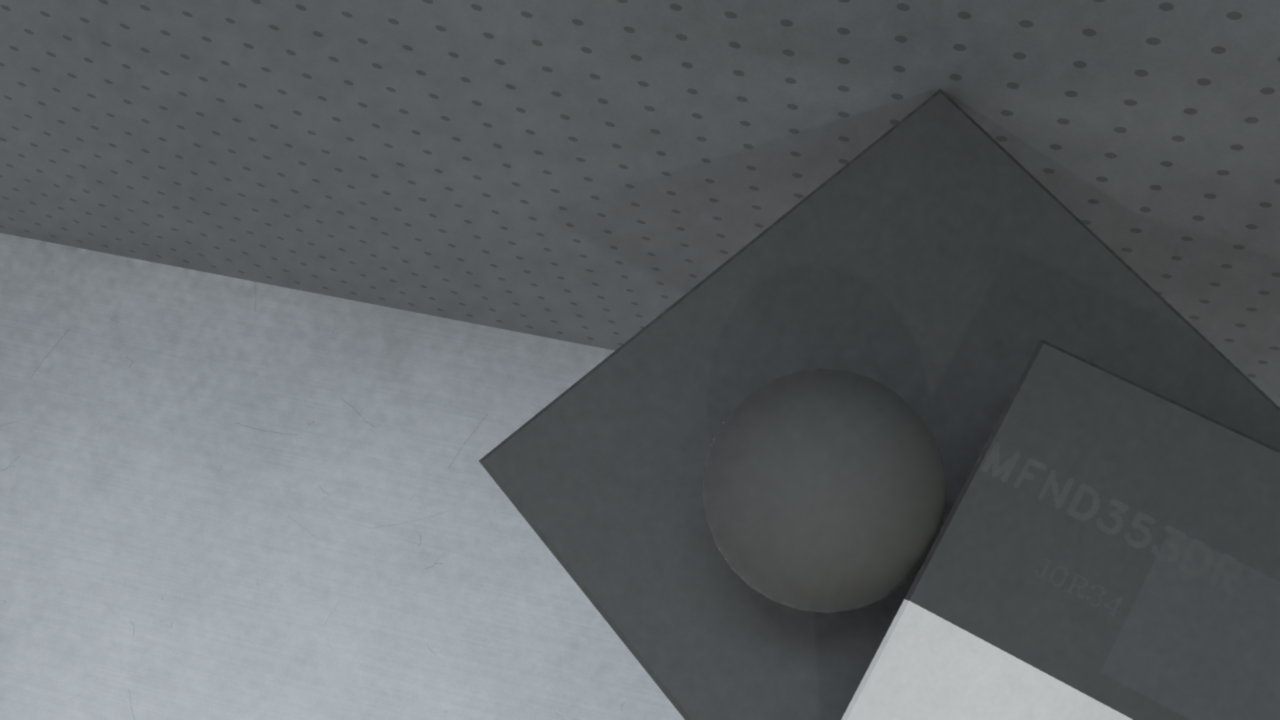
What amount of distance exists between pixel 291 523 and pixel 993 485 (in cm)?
32.1

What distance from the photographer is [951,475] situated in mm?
259

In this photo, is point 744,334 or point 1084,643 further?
point 744,334

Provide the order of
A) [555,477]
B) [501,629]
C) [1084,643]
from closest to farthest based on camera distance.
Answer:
[1084,643], [555,477], [501,629]

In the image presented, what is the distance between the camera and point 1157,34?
25.2 cm

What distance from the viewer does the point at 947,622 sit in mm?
224

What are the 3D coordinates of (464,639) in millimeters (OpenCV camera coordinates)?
(-57, 91, 476)

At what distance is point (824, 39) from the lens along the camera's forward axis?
27.9 cm

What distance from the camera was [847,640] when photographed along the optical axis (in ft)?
0.83

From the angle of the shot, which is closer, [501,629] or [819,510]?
[819,510]

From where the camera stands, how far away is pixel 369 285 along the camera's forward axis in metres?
0.50

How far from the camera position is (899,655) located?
223 millimetres

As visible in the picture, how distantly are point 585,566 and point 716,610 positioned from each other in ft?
0.08

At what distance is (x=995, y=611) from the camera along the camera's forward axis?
0.22 meters

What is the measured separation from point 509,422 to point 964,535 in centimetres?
28.7

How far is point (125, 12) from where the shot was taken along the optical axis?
0.34 metres

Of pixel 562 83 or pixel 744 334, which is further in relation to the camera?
pixel 562 83

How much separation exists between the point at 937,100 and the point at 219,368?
0.32 metres

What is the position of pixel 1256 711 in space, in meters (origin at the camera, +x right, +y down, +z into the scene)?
(0.090, 0.051, 0.214)

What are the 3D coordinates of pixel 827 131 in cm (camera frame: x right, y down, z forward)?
(4.0, -4.9, 31.4)

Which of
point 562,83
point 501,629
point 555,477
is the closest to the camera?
point 555,477

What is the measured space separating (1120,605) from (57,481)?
403 millimetres

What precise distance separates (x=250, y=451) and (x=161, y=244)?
0.261 feet
